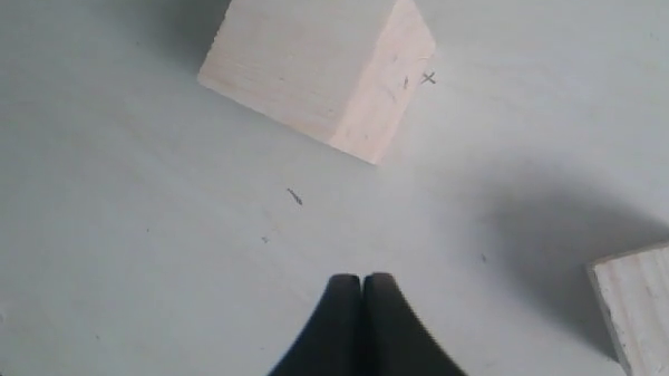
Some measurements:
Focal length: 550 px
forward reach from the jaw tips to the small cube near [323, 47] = 15 cm
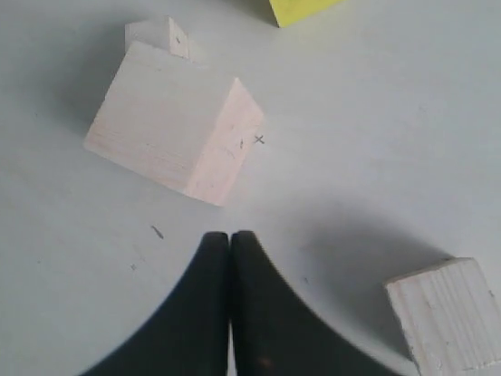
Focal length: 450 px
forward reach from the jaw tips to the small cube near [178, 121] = 16 cm
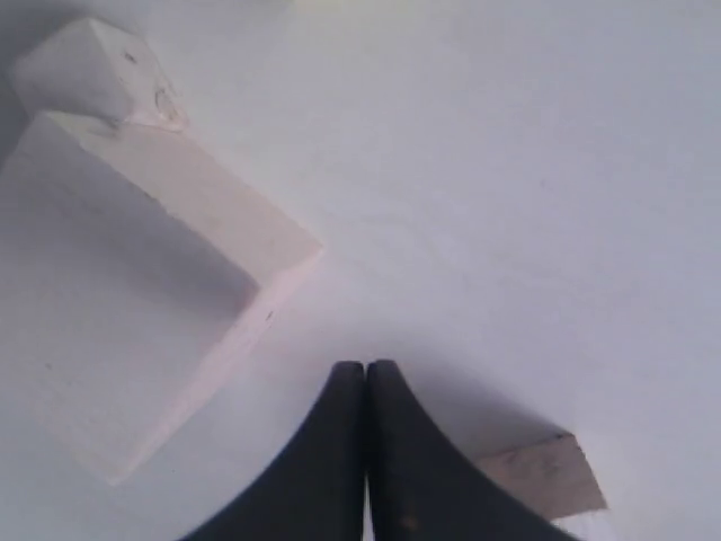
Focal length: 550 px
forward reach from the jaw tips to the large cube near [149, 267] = 4 cm
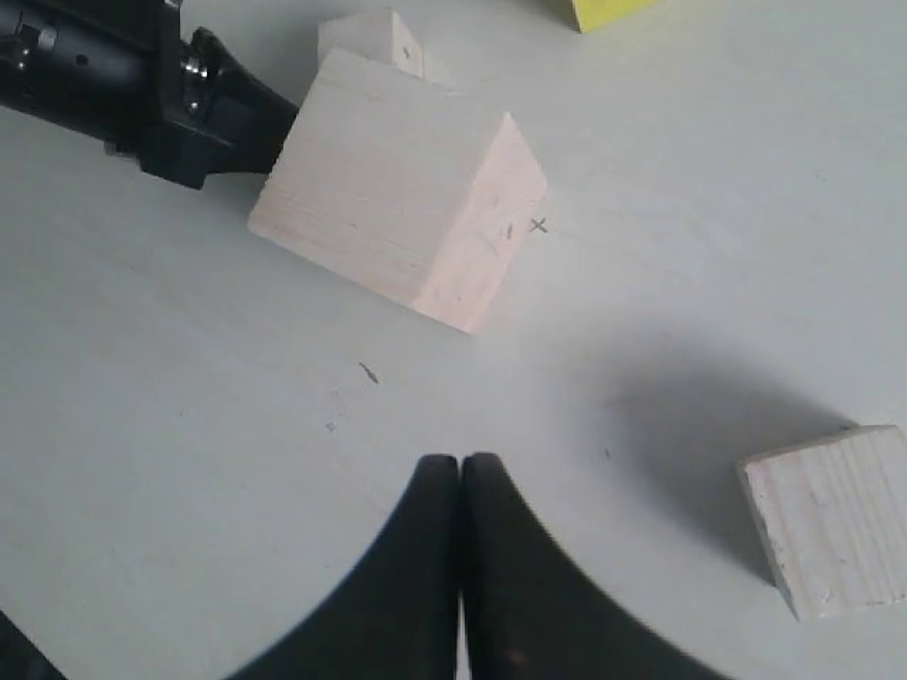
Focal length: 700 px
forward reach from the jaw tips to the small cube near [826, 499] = 9 cm
